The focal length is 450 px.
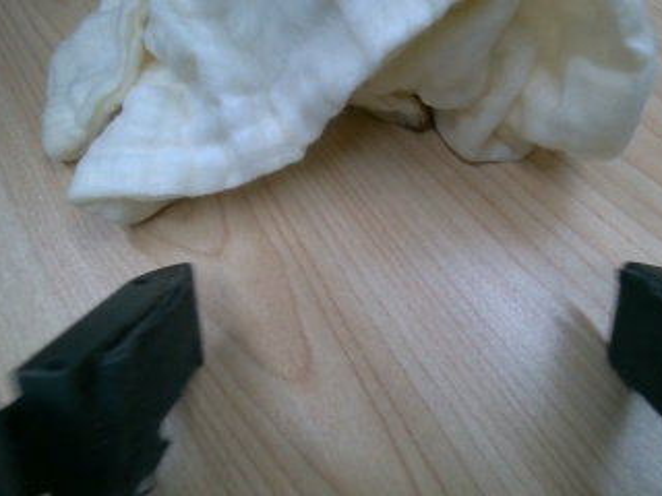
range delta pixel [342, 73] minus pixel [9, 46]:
-62 mm
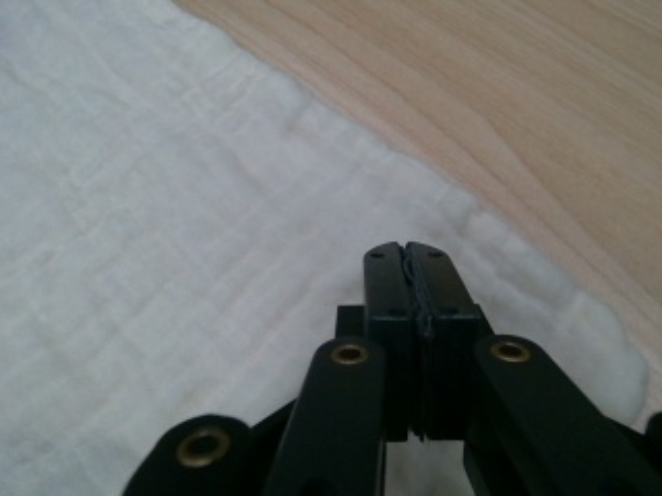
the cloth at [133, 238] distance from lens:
129 mm
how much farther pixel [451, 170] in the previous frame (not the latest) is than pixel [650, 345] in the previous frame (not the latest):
49 mm
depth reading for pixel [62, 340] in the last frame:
119 mm
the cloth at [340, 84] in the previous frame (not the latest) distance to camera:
86 mm
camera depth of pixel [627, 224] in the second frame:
117 mm
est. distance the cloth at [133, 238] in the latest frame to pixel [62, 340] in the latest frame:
31 mm
